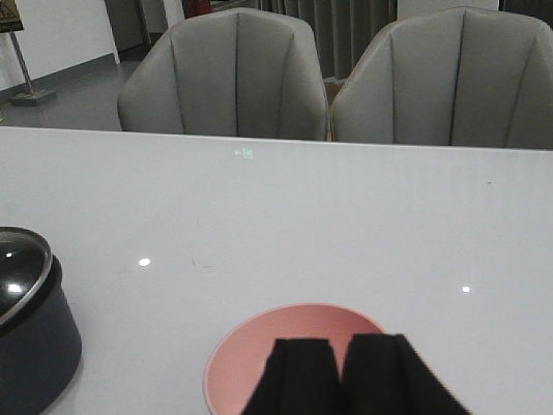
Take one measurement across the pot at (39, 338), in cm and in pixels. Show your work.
Real span: about 14.7 cm
Opposite edges: (40, 236), (40, 412)
Apparent span = 412 - 236 = 176 px
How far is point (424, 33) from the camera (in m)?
1.067
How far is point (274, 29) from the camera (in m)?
1.133
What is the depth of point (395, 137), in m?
1.113
